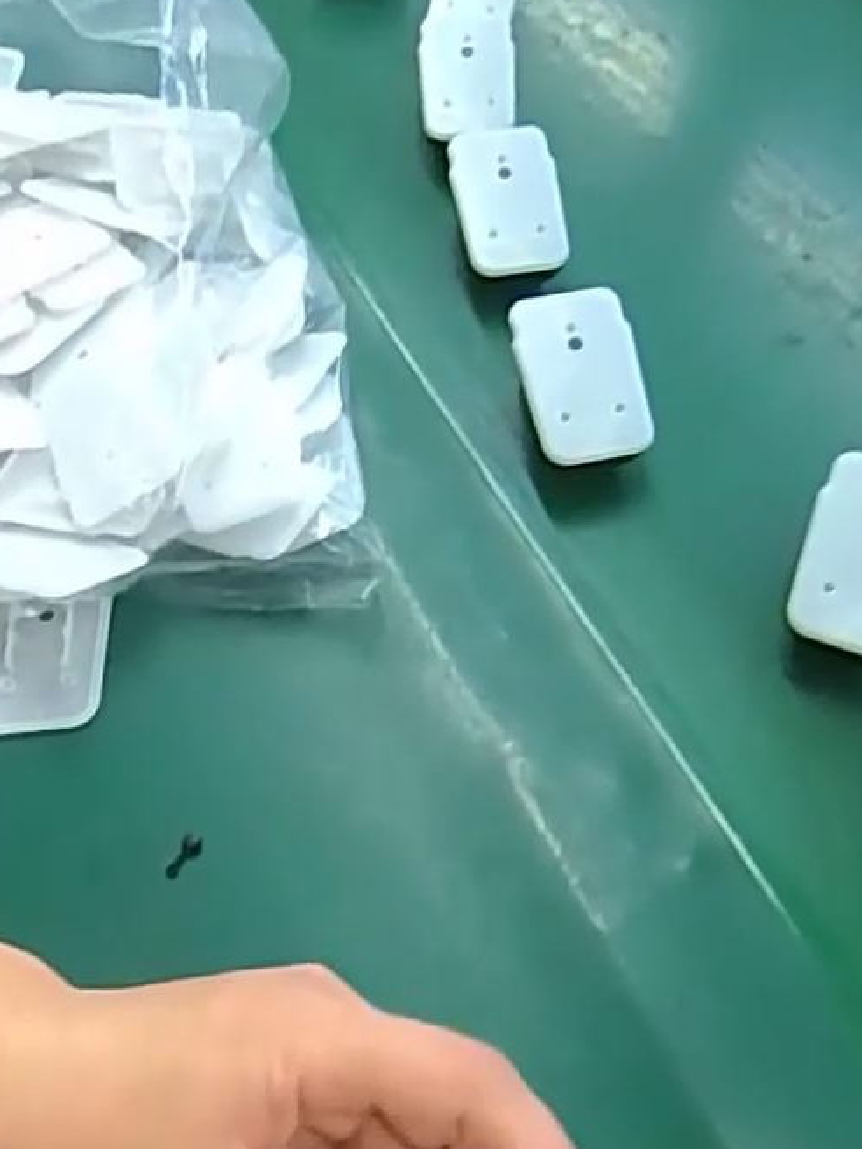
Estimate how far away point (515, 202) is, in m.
0.488
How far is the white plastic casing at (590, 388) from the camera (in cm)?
43.8
